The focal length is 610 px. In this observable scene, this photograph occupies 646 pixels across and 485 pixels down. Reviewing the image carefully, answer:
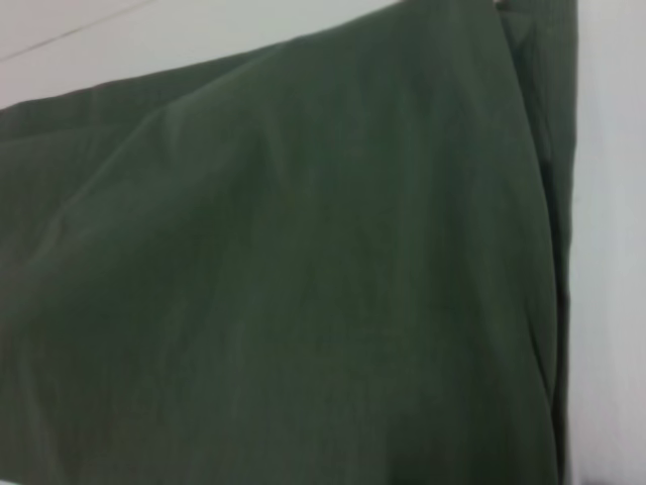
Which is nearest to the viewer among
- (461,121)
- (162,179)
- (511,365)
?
(511,365)

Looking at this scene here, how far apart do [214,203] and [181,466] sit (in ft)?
0.39

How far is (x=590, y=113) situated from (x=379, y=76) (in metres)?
0.09

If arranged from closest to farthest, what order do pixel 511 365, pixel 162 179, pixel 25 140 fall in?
1. pixel 511 365
2. pixel 162 179
3. pixel 25 140

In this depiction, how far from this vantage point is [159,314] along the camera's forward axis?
29.2 centimetres

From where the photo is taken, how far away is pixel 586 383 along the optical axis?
8.24 inches

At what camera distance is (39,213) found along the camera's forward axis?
363 mm

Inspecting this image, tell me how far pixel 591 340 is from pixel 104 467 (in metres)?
0.22

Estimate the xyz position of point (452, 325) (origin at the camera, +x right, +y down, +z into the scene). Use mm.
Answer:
(46, 30, 228)

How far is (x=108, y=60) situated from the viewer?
15.02 inches

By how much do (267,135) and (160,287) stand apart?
0.09m

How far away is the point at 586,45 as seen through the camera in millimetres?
243

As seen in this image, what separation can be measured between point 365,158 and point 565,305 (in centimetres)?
10.0

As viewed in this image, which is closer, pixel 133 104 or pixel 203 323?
pixel 203 323

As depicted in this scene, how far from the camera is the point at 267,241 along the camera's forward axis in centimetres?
27.7

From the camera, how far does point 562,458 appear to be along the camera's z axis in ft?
0.68

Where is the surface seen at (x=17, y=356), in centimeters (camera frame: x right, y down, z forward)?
(-16.4, 5.9, 32.6)

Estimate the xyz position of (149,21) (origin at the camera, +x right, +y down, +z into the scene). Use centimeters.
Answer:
(-10.8, -13.5, 37.4)

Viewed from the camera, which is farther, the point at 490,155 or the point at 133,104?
the point at 133,104

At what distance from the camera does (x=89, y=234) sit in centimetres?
32.0

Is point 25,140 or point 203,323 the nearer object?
point 203,323

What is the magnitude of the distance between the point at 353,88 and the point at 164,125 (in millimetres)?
113

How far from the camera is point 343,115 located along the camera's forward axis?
0.898ft
